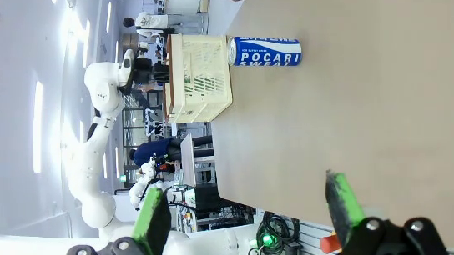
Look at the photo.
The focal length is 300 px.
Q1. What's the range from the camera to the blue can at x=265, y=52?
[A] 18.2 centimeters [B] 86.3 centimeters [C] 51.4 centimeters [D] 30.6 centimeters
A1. [C]

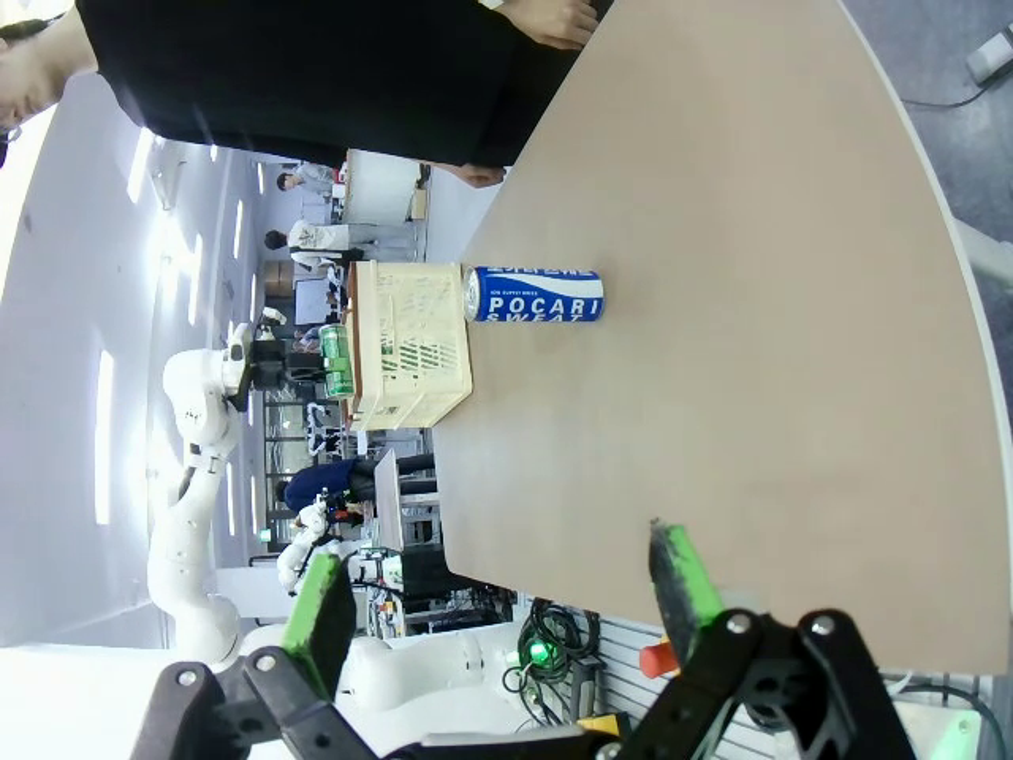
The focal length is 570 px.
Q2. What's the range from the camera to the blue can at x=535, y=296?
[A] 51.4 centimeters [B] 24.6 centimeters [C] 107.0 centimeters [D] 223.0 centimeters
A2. [A]

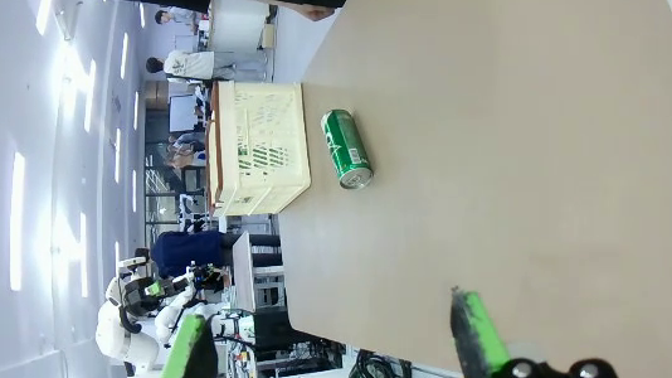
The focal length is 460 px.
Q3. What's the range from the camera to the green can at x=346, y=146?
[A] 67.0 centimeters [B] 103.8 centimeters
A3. [A]

